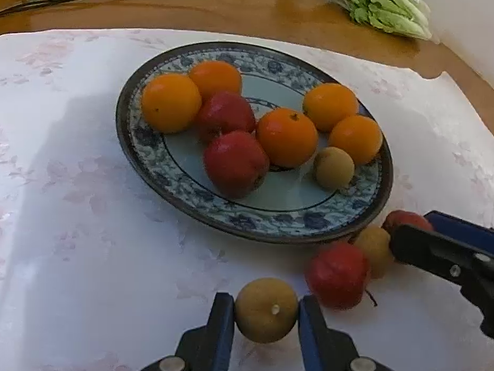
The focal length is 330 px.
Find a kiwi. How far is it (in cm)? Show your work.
Position in the image: (265, 304)
Endpoints: (266, 278), (266, 343)
Span in pixels = 343 - 278 = 65 px
Physical span ≈ 2.4 cm
Depth = focal length × physical span / span in pixels = 330 × 2.4 / 65 = 12.2 cm
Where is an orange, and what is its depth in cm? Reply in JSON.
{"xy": [171, 101], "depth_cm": 15.7}
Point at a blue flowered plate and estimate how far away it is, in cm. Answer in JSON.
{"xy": [289, 208], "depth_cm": 17.4}
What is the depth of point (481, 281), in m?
0.11
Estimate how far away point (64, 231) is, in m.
0.14
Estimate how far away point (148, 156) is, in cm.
15.8
